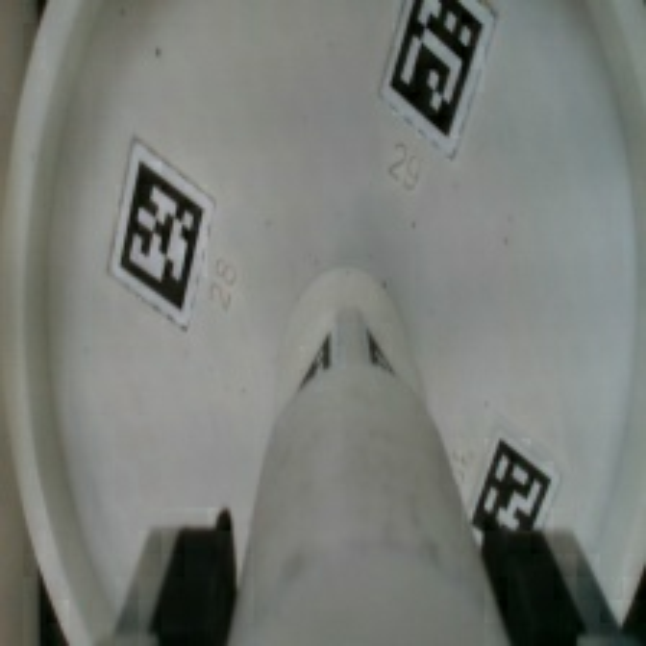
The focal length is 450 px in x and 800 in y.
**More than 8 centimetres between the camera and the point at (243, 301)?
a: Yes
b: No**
a

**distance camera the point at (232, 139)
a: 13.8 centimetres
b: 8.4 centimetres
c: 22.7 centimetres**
a

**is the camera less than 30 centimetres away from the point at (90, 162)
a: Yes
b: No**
a

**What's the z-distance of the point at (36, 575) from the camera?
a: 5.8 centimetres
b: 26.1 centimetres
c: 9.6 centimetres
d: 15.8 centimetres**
d

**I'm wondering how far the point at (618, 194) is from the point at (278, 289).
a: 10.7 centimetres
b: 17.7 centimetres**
a

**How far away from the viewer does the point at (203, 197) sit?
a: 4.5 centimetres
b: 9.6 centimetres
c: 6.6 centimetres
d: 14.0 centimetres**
d

